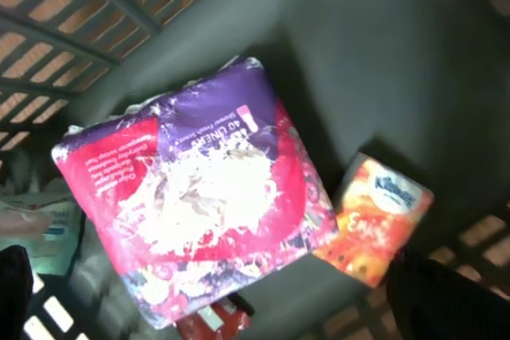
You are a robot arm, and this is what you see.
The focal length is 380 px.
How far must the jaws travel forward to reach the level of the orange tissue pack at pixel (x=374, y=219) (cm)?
Something like 11.9 cm.

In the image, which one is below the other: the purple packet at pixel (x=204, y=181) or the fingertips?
The fingertips appear below the purple packet at pixel (x=204, y=181) in the image.

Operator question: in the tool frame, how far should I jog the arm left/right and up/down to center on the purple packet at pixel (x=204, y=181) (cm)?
To line the gripper up with the purple packet at pixel (x=204, y=181) in its own frame, it should move 0.1 cm left and 4.3 cm down.

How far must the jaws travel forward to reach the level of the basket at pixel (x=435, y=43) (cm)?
Something like 17.6 cm.

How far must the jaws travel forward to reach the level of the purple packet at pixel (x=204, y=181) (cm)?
Something like 10.5 cm.

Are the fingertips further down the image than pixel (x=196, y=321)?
No.

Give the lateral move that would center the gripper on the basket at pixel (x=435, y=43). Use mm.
Just about 150 mm right.

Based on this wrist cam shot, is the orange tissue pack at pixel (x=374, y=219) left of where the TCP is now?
no

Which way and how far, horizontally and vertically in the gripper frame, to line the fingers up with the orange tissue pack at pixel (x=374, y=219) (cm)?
It's 10.7 cm right and 8.0 cm down in the gripper's frame.

